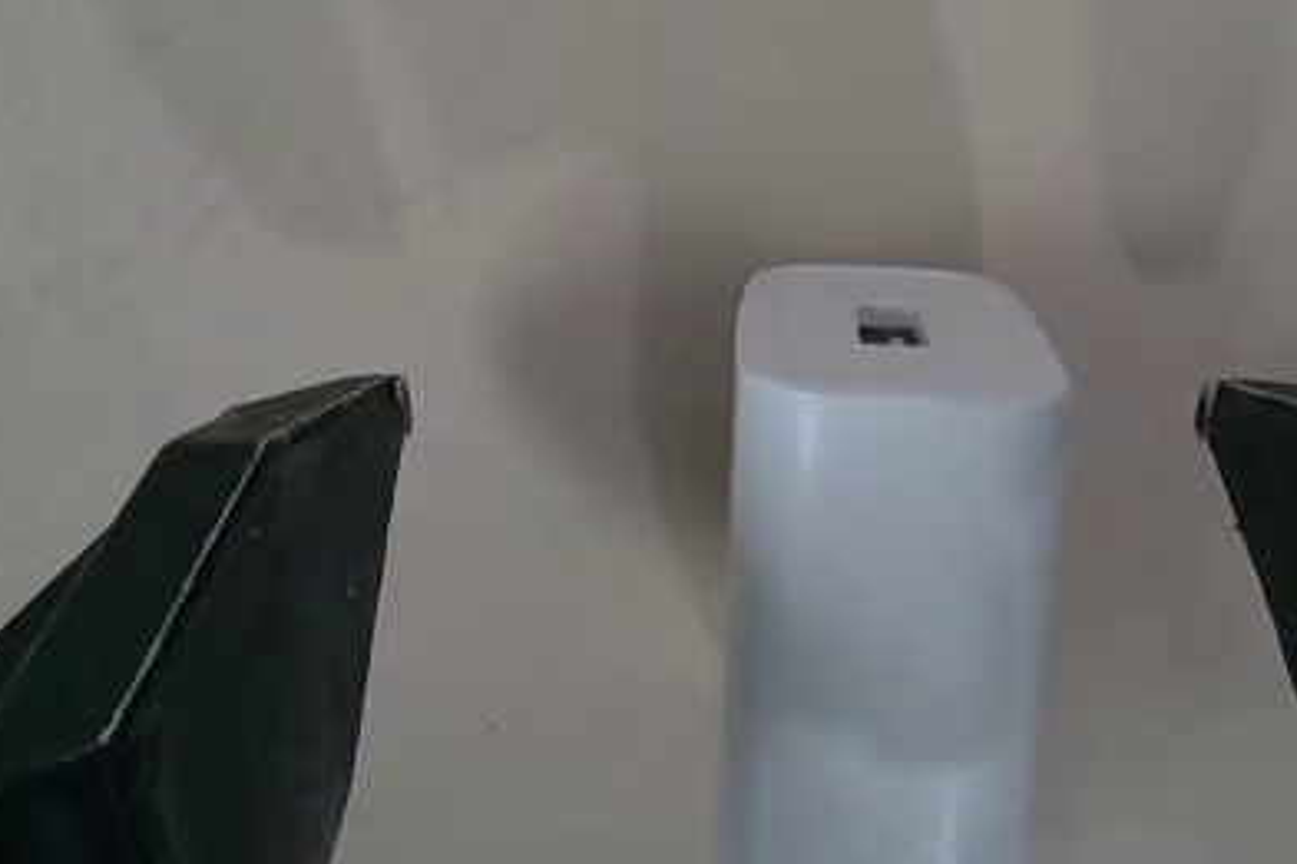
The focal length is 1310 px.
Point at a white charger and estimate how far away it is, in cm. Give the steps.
Pixel: (898, 392)
Opposite edges: (732, 628), (1043, 635)
Size in the image = √((1043 − 732)² + (635 − 628)²) = 311 px
Real size ≈ 2.3 cm
Depth = focal length × real size / size in the image = 1310 × 2.3 / 311 = 9.7 cm
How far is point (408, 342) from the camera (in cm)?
11.8
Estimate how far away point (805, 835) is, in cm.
8.8
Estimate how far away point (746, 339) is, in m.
0.095
